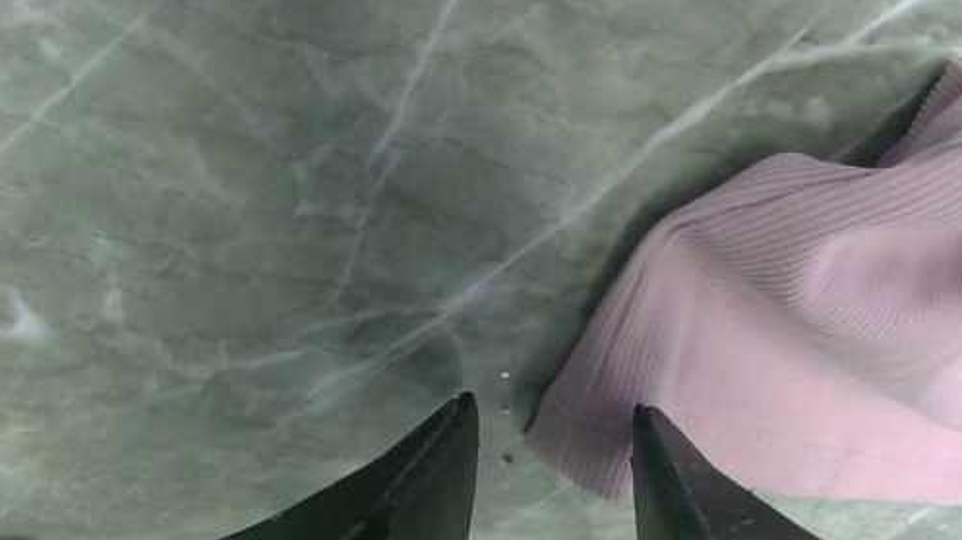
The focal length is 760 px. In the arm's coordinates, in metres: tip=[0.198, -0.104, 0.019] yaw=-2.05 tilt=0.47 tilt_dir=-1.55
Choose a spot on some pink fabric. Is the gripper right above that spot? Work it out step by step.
Pink fabric: at (941, 324)
Spot straight below the gripper: (530, 376)
Gap right in the picture ≈ 0.077 m
Gap up in the picture ≈ 0.013 m
Picture right, in the arm's axes = (cos(yaw), sin(yaw)) = (cos(-2.05), sin(-2.05)) = (-0.461, -0.887)
Picture up, in the arm's axes = (-sin(yaw), cos(yaw)) = (0.887, -0.461)
Move = gap right · picture right + gap up · picture up = 0.077 · (-0.461, -0.887) + 0.013 · (0.887, -0.461) = (-0.024, -0.074) m
New position = tip + move = (0.198, -0.104) + (-0.024, -0.074) = (0.174, -0.178) m
Distance to move = √((-0.024)² + (-0.074)²) = 0.078 m
Lined up (within 0.02 m)? 0.078 ≥ 0.02, so no
